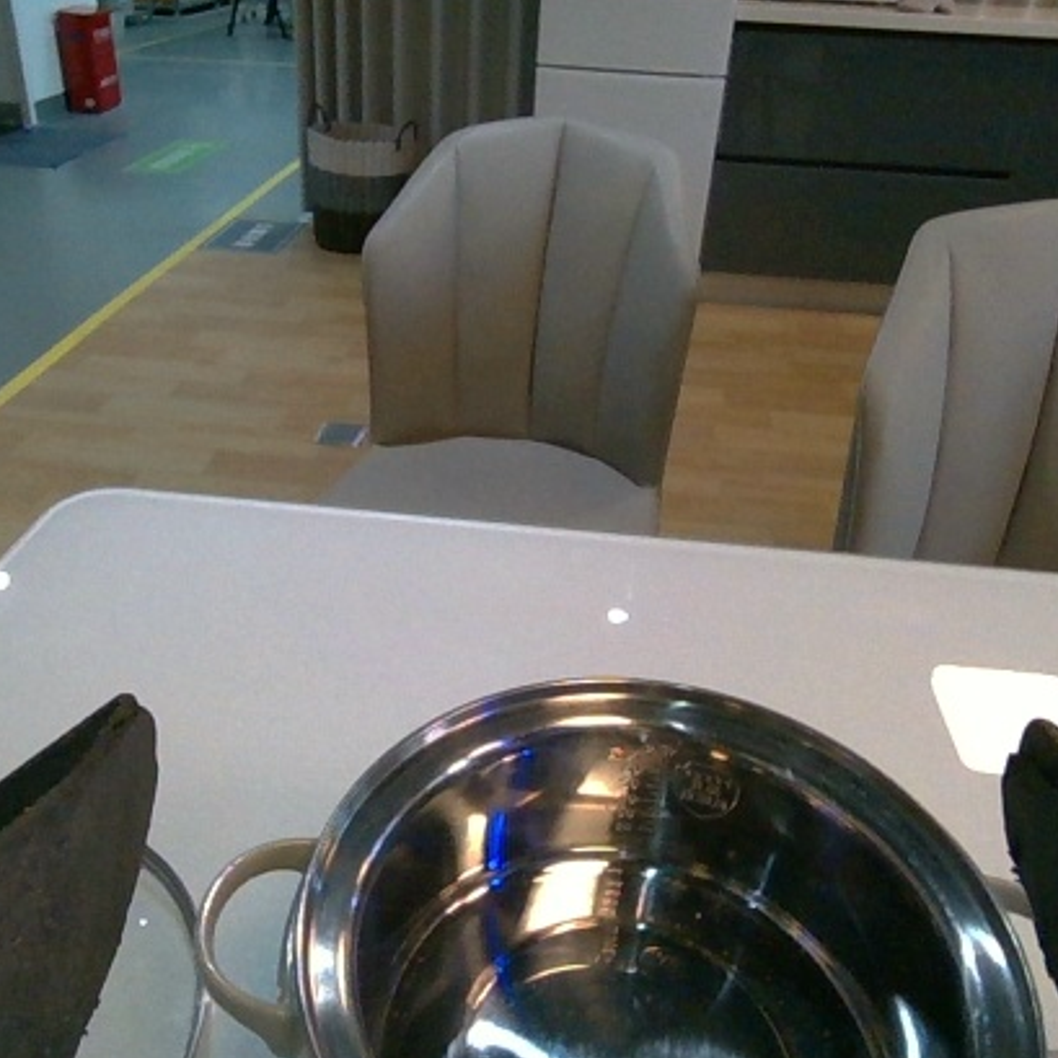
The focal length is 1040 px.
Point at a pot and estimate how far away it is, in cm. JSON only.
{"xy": [601, 904], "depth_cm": 43.5}
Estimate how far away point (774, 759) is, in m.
0.407
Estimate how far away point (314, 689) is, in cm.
65.3
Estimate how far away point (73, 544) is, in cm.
78.5
